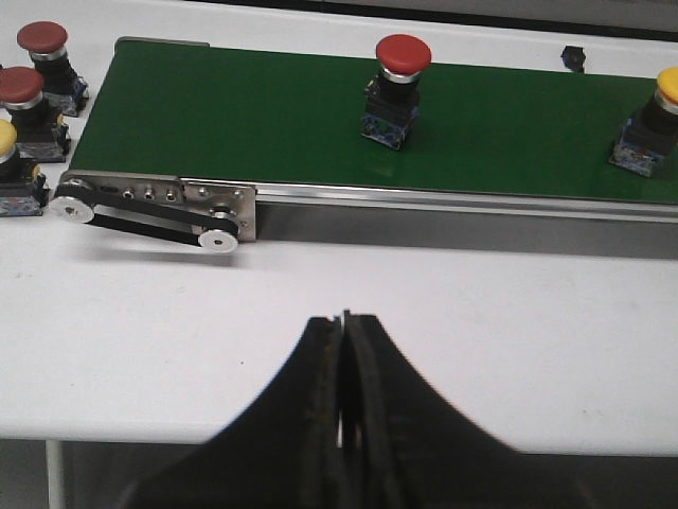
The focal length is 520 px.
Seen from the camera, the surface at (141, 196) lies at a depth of 0.366 m.
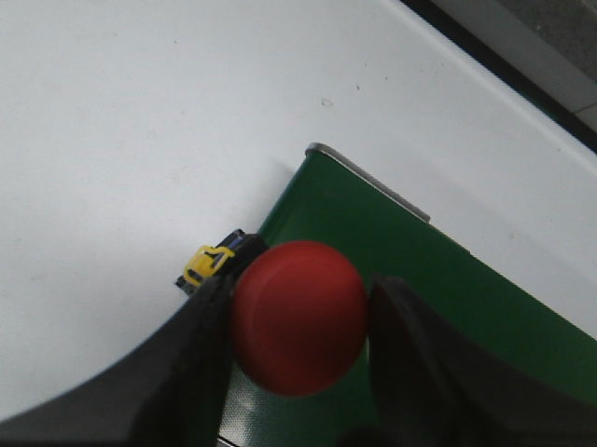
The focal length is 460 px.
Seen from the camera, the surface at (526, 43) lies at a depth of 0.350 m.
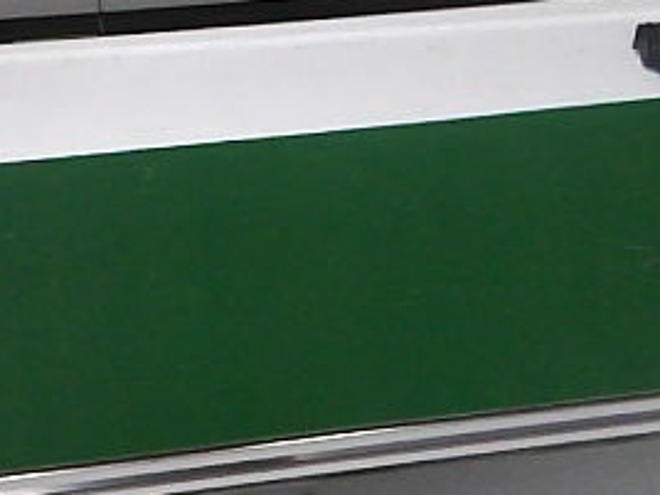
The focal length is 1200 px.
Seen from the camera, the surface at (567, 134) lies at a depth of 0.489 m.
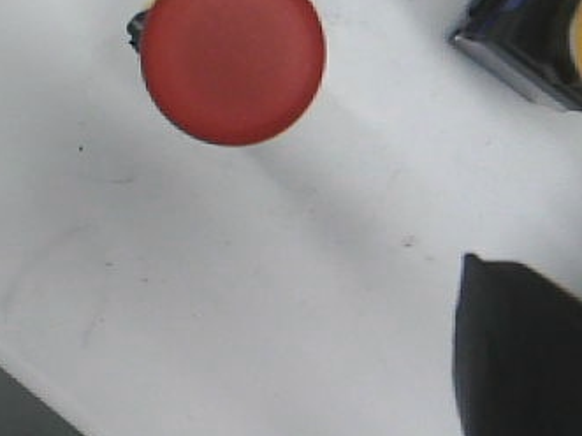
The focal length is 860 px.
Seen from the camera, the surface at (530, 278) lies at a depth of 0.111 m.
